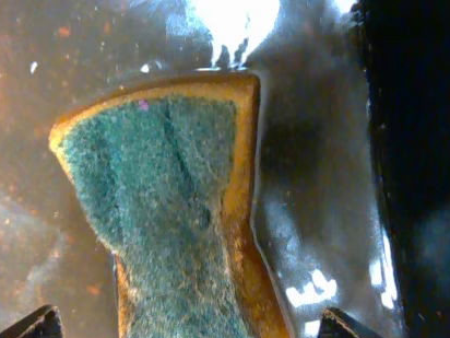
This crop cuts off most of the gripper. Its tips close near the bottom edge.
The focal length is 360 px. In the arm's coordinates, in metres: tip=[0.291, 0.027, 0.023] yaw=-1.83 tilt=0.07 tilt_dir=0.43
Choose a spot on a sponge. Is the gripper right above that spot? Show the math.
Sponge: pixel (168, 219)
Where the gripper would land: (187, 324)
Offset right in the picture ≈ -0.005 m
Offset up in the picture ≈ 0.028 m
Picture right, in the arm's axes = (cos(yaw), sin(yaw)) = (cos(-1.83), sin(-1.83)) = (-0.256, -0.967)
Picture up, in the arm's axes = (-sin(yaw), cos(yaw)) = (0.967, -0.256)
Move = offset right × picture right + offset up × picture up = -0.005 × (-0.256, -0.967) + 0.028 × (0.967, -0.256) = (0.028, -0.002) m
Target = tip + move = (0.291, 0.027) + (0.028, -0.002) = (0.319, 0.025) m
Length of the move = √(0.028² + (-0.002)²) = 0.028 m
Lined up (within 0.02 m)? 0.028 ≥ 0.02, so no
